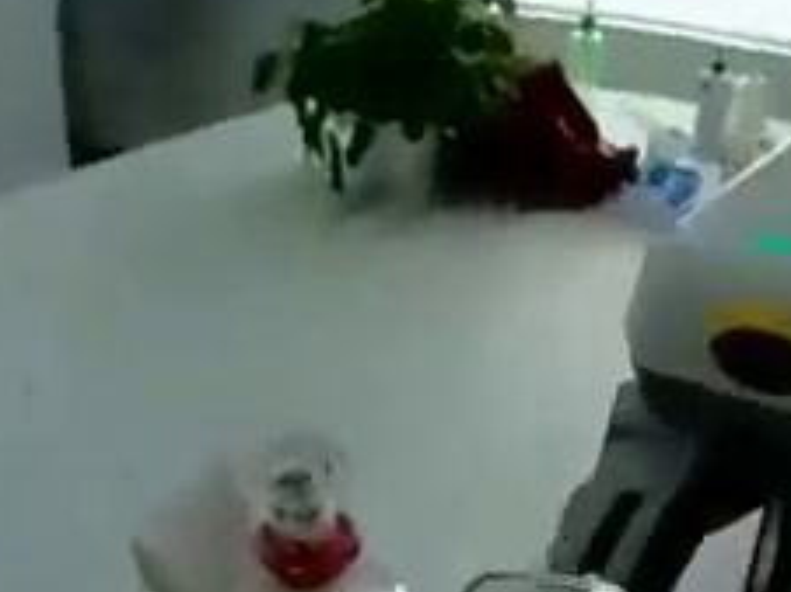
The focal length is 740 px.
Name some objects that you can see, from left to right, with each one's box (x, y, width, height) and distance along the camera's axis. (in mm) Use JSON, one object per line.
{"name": "green bottle", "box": [567, 4, 39, 84], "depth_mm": 1613}
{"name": "blue object", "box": [644, 158, 60, 63], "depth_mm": 1031}
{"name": "white bottle", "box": [693, 60, 42, 105], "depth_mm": 1401}

